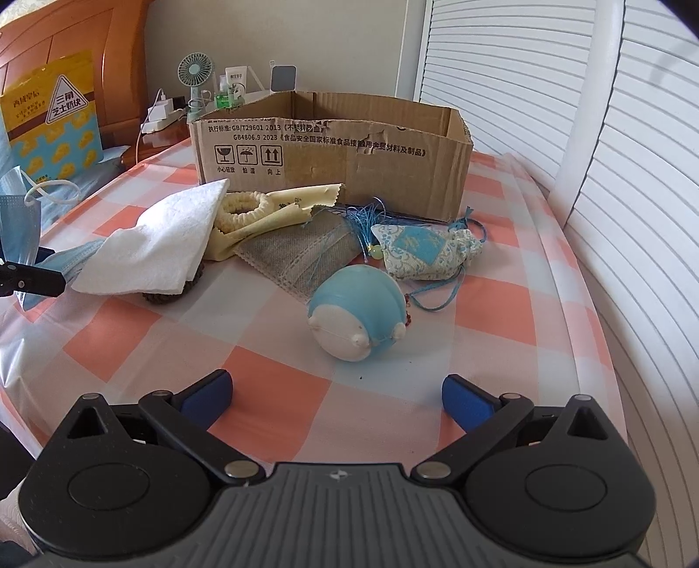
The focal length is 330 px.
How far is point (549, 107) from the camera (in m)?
0.36
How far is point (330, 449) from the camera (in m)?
0.13
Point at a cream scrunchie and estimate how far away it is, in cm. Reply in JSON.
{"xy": [256, 204], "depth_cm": 23.5}
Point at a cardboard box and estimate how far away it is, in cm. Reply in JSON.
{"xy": [404, 152], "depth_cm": 23.0}
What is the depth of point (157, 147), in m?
0.61
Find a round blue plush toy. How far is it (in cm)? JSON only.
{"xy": [358, 316], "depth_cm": 14.1}
